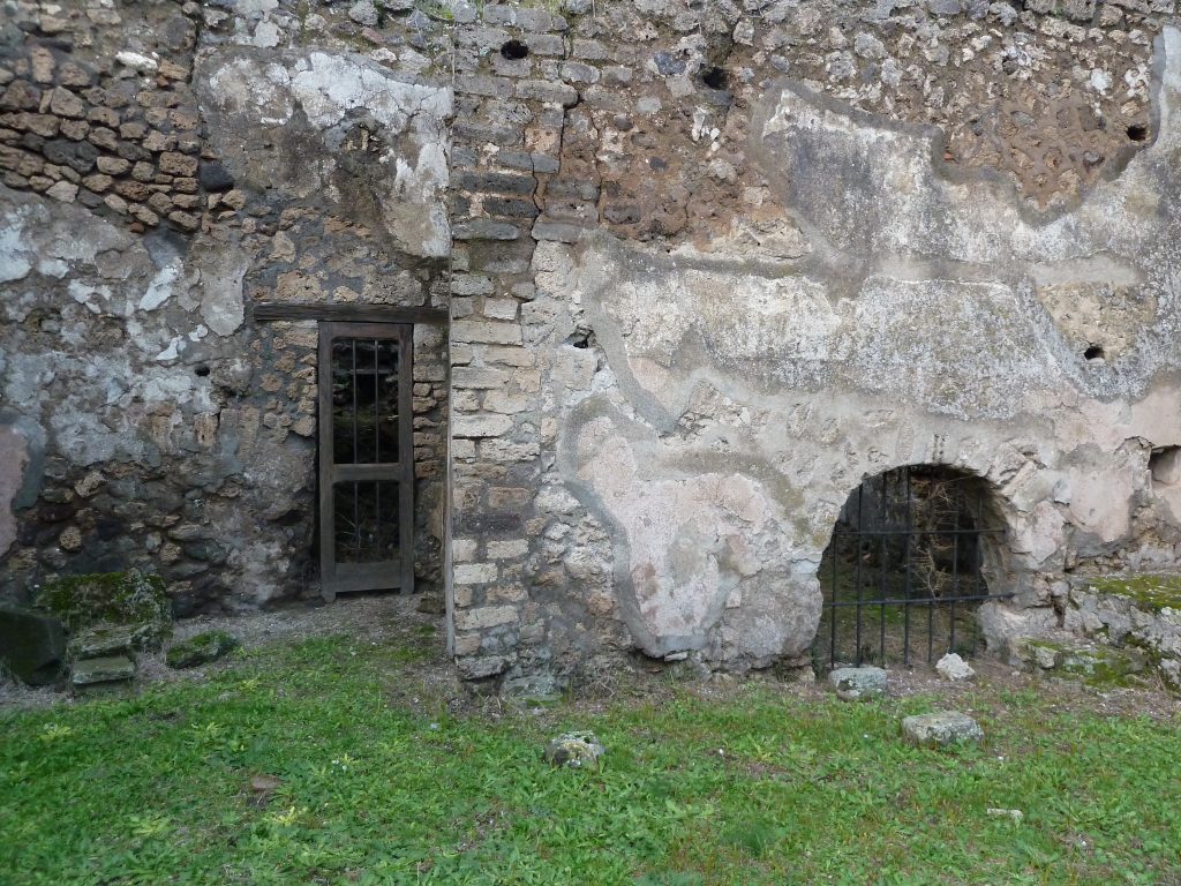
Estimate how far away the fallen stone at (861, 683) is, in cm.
411.7
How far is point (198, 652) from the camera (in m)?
4.527
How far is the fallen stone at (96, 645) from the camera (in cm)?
430.9
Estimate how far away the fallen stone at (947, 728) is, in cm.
352.7
